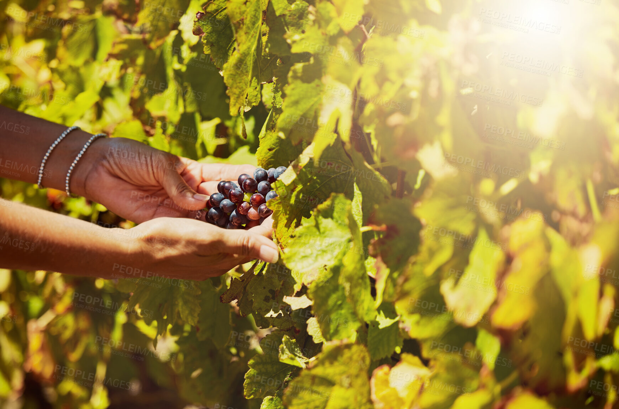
closest to cam between the white beaded bracelet @ column 49, row 153 and the bunch of grapes?
Answer: The bunch of grapes.
What is the longest dimension of the bunch of grapes?
Answer: Approximately 7.6 cm.
What's the end-to-end length of the white beaded bracelet @ column 49, row 153?
Answer: Approximately 6.9 cm.
